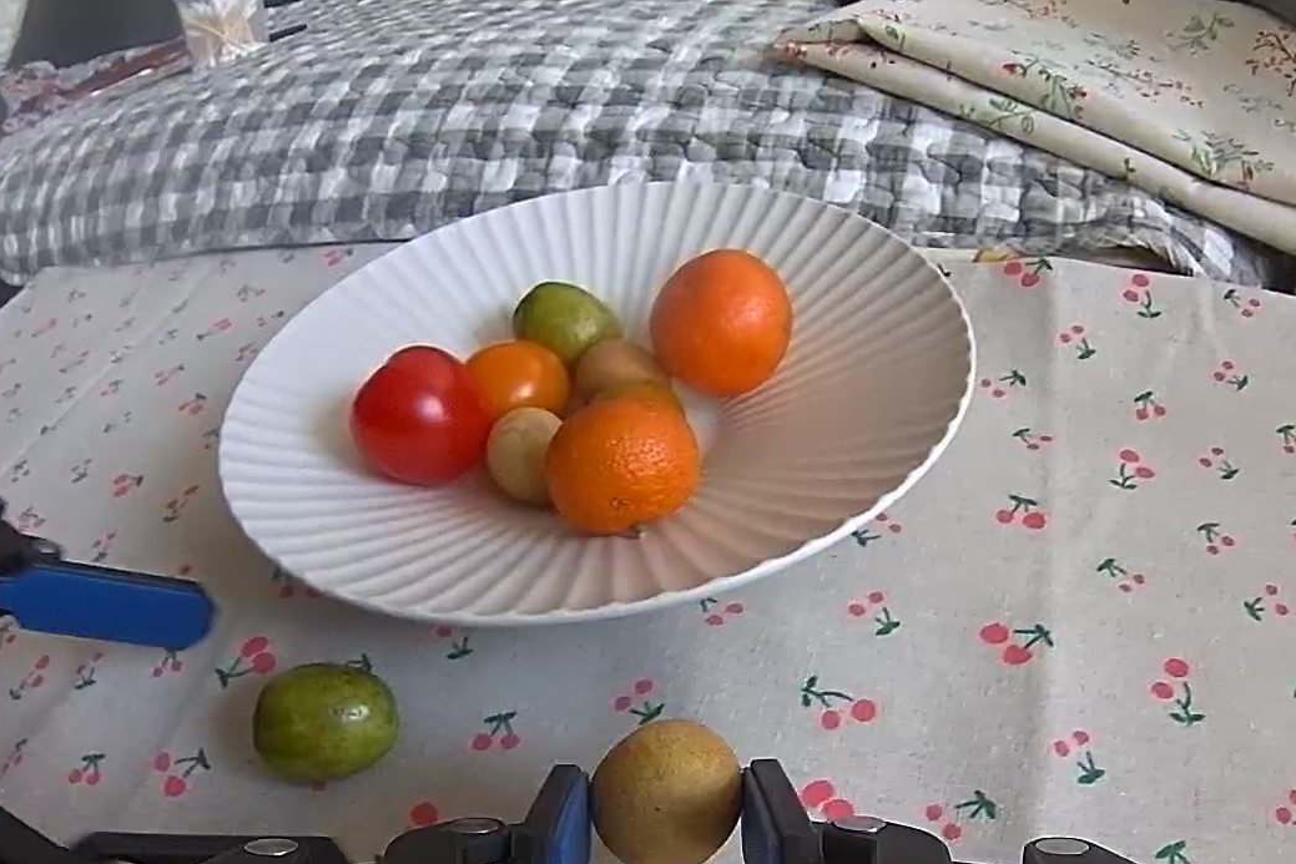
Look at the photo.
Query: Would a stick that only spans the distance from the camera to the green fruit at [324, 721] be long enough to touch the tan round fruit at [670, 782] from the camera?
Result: yes
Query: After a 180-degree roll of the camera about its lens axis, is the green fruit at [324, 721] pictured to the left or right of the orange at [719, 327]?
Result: right
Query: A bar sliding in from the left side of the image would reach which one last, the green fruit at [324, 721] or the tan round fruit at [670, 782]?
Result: the tan round fruit
